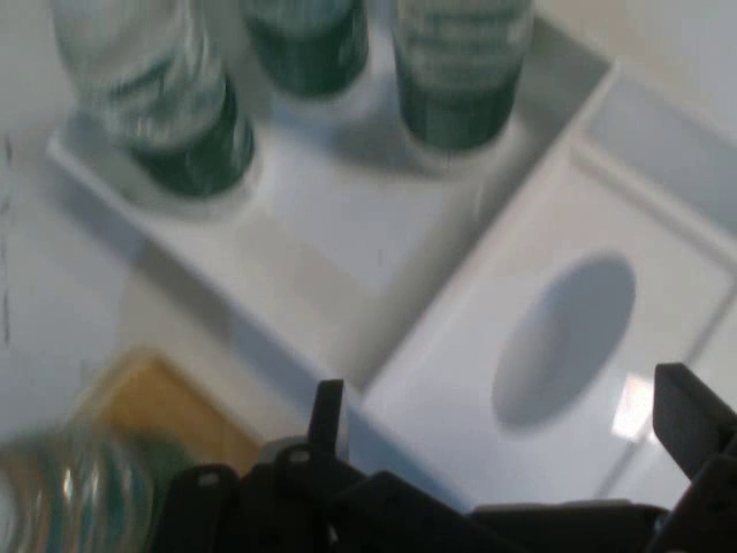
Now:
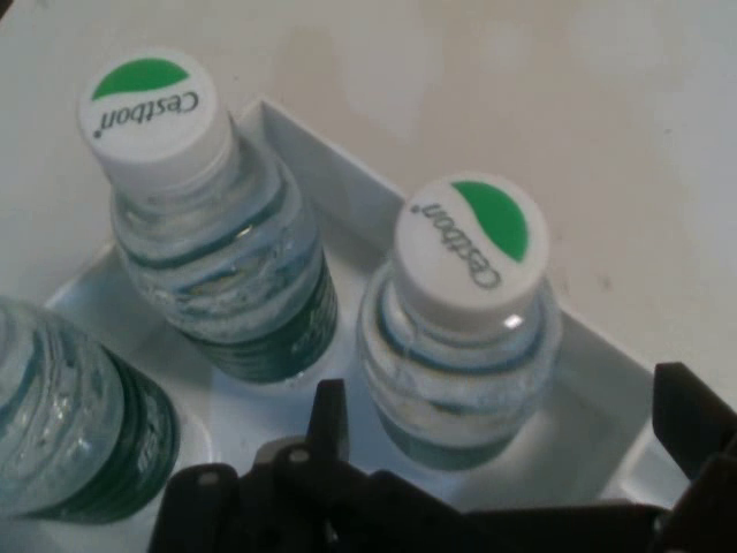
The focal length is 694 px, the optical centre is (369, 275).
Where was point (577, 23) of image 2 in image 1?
out of view
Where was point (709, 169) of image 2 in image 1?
out of view
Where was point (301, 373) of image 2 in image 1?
[342, 93]
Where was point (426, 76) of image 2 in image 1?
out of view
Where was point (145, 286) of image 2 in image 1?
out of view
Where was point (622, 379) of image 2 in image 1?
[591, 78]
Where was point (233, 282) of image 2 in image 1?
out of view
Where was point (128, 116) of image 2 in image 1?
out of view
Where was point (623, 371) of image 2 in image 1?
[591, 68]
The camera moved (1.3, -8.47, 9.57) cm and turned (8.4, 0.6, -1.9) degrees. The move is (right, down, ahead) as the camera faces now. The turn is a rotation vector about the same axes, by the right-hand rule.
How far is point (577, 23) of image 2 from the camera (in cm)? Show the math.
Same point in image 1: out of view, so can't triangulate
Estimated depth ≈ 40.1 cm
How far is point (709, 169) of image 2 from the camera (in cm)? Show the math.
Same point in image 1: out of view, so can't triangulate
Estimated depth ≈ 36.3 cm
